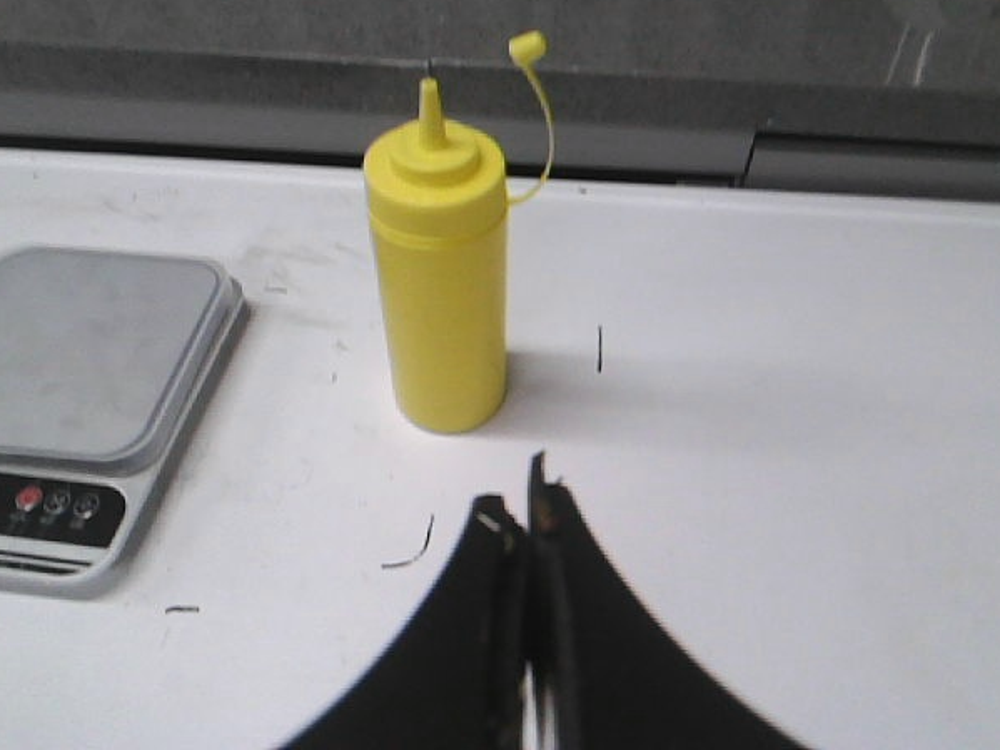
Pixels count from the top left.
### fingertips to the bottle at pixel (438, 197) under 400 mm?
Yes

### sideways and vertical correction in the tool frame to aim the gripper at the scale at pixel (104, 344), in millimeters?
Left 221 mm, down 91 mm

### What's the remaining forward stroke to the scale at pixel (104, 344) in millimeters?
311 mm

